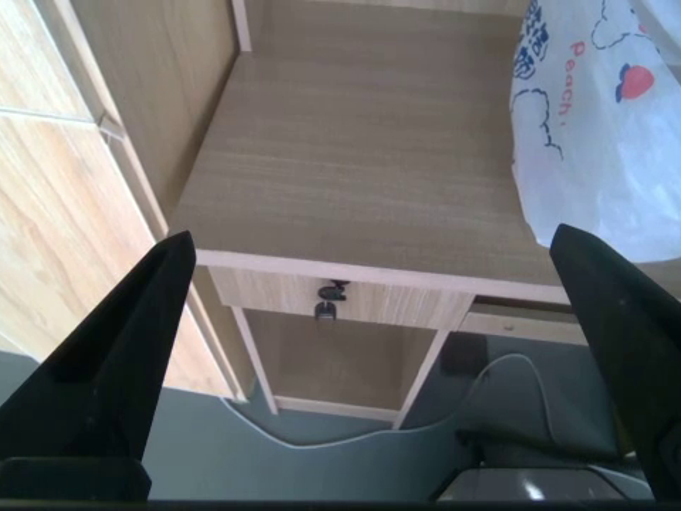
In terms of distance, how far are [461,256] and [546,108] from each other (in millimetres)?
157

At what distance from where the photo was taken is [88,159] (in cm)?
41.4

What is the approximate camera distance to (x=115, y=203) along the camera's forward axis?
1.514 ft

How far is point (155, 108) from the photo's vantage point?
1.472 ft

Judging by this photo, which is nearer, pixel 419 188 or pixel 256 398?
pixel 419 188

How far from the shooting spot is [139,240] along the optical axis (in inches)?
20.03

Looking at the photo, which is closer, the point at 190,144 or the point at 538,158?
the point at 538,158

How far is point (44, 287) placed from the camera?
0.649 metres

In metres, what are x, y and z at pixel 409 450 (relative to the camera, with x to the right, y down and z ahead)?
(0.142, 0.412, 0.994)

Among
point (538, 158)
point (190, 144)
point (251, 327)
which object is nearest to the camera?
point (538, 158)

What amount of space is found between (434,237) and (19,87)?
0.369m

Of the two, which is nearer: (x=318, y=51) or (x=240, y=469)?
(x=318, y=51)

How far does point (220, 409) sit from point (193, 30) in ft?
2.595

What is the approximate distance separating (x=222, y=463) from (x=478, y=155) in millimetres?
802

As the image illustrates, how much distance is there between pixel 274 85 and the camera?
1.909 ft

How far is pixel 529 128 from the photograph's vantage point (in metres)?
0.456

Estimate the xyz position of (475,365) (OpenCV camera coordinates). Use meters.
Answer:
(0.312, 0.258, 1.109)

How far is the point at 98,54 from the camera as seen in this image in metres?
0.351

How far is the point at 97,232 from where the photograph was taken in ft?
1.669

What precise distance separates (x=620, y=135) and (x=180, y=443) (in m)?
0.963

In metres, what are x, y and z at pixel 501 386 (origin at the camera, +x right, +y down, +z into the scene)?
(0.362, 0.299, 1.082)

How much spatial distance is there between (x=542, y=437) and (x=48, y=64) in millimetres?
1076

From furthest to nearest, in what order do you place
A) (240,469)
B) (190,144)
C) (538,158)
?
(240,469) → (190,144) → (538,158)
